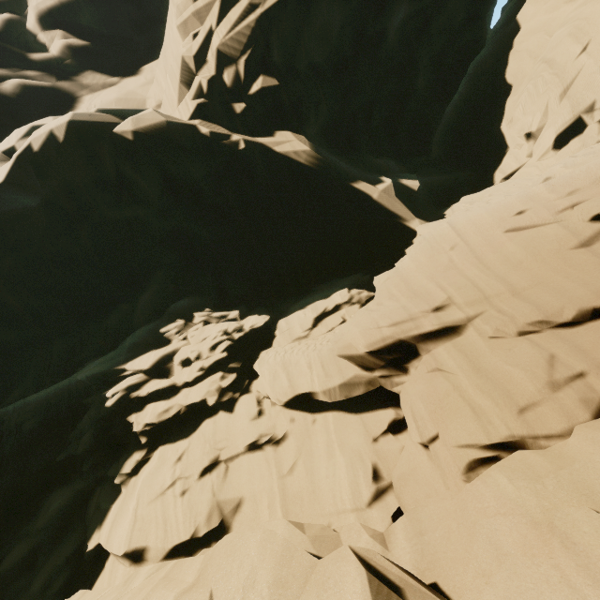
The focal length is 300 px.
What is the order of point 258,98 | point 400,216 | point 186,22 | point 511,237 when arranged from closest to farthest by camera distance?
point 511,237 < point 400,216 < point 258,98 < point 186,22

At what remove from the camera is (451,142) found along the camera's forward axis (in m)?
19.7

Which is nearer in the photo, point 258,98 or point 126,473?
point 126,473

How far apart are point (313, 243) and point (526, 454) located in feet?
47.3

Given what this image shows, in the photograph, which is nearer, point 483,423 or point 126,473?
point 483,423

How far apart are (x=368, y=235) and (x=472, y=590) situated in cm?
1521

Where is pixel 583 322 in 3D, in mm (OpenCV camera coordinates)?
(7319, 569, 7742)

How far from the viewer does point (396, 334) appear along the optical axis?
9.12 metres

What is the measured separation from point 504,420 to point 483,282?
4.20m

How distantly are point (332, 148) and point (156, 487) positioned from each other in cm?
2098

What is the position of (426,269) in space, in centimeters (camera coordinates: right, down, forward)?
(449, -108, 1068)

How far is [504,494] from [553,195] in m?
9.64

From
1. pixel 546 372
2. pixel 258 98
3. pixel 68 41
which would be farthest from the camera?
pixel 68 41

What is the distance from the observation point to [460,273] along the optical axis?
10000 mm

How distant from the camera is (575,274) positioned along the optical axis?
842 cm

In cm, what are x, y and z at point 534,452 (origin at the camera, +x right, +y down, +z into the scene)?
(361, 234, 461)

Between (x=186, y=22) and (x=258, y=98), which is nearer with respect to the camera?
(x=258, y=98)

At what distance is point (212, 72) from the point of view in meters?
18.7

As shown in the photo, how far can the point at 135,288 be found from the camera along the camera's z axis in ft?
62.8

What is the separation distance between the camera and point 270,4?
58.4 ft

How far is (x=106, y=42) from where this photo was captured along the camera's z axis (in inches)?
1097

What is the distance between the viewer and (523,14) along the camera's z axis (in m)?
17.3

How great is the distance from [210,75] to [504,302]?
810 inches
